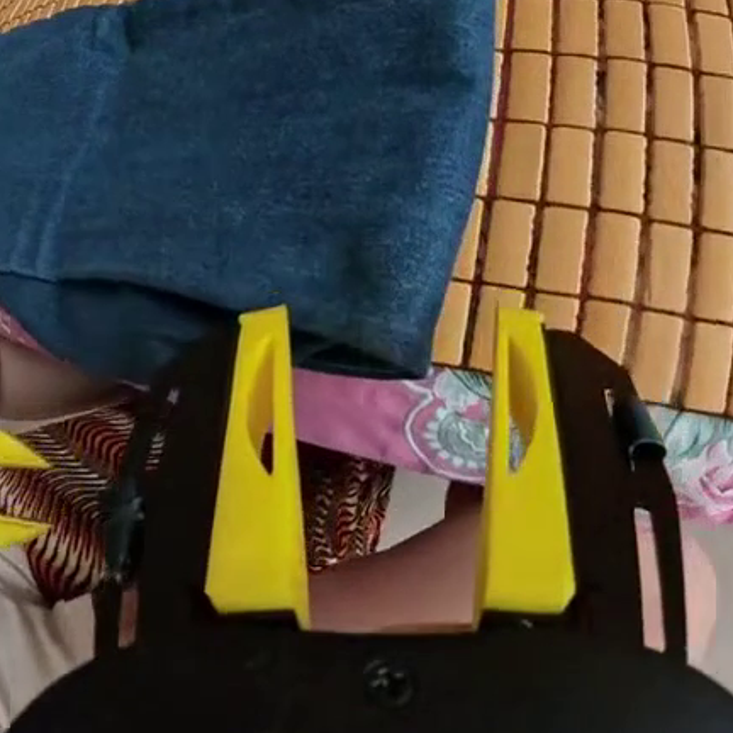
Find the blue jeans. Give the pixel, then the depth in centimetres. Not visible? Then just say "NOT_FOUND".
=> [221, 143], 25.7 centimetres
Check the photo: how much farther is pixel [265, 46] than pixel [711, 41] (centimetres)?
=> Compared with pixel [711, 41], pixel [265, 46] is farther from the lens by 6.7 centimetres.
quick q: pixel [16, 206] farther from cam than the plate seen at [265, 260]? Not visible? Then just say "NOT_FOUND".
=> NOT_FOUND
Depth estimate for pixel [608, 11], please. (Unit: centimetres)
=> From where the picture was taken, pixel [608, 11] is about 19.6 centimetres away.
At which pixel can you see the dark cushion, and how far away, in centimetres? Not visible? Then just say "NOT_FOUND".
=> NOT_FOUND
